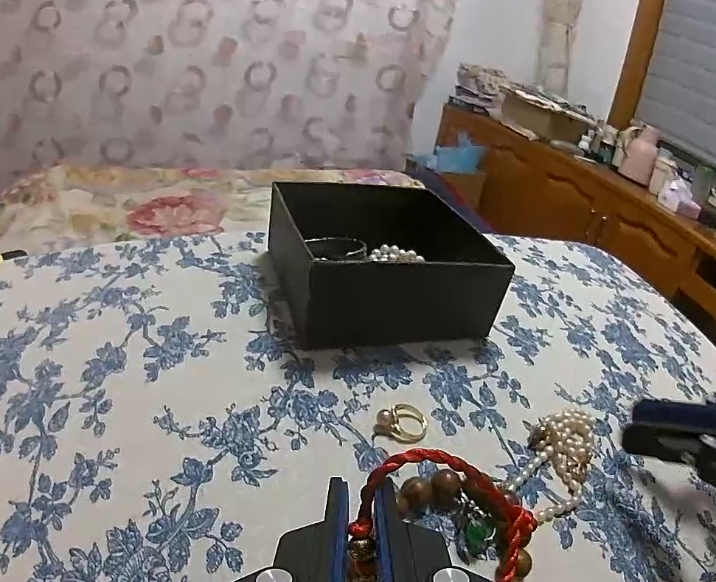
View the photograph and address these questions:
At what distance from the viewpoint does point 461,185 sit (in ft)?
6.418

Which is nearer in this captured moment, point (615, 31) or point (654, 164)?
point (654, 164)

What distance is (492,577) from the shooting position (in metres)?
0.150

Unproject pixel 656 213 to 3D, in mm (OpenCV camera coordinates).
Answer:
(956, -298, 1236)

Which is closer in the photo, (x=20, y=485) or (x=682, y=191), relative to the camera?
(x=20, y=485)

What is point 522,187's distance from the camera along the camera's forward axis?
5.927ft

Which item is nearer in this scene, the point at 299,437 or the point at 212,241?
the point at 299,437

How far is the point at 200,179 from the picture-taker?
1.283m

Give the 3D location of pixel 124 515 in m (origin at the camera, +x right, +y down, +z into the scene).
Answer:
(-0.095, 0.085, 0.148)

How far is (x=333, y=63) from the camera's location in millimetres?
1954

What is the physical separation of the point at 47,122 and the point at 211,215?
1245 millimetres

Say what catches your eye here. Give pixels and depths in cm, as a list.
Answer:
- bed (68,394): 19.5 cm
- box (400,291): 25.0 cm

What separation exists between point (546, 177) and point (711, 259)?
74.7cm

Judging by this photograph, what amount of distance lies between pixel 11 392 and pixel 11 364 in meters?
0.025

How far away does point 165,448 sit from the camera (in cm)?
18.0

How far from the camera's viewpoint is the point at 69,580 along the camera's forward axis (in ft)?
0.385

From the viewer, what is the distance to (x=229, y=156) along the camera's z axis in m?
2.023

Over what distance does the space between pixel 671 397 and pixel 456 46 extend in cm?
230.3
